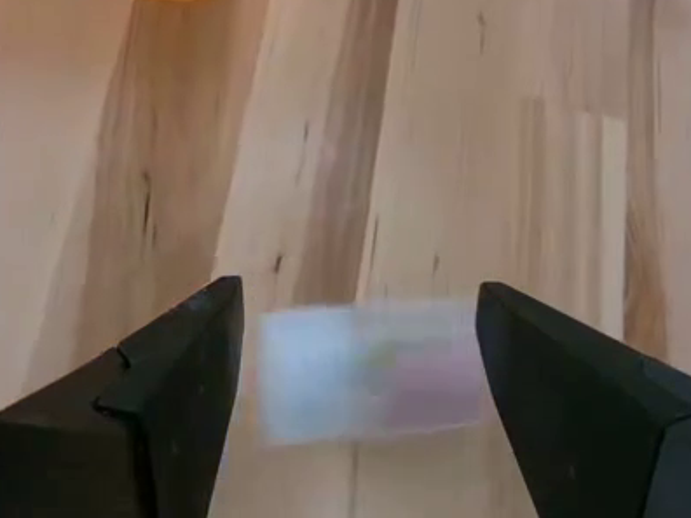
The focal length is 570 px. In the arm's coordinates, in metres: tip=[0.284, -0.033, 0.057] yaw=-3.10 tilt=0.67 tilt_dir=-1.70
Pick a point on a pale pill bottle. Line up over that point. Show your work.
Pale pill bottle: at (369, 372)
Spot straight below the gripper: (323, 342)
Offset right in the image ≈ 0.014 m
Offset up in the image ≈ -0.010 m
Image right, in the arm's axes = (cos(yaw), sin(yaw)) = (cos(-3.10), sin(-3.10)) = (-0.999, -0.042)
Image up, in the arm's axes = (-sin(yaw), cos(yaw)) = (0.042, -0.999)
Move = offset right × image right + offset up × image up = 0.014 × (-0.999, -0.042) + (-0.010) × (0.042, -0.999) = (-0.014, 0.009) m
Goal = tip + move = (0.284, -0.033) + (-0.014, 0.009) = (0.270, -0.024) m
Distance to move = √((-0.014)² + 0.009²) = 0.017 m
Lined up to begin with (within 0.02 m)? 0.017 < 0.02, so yes
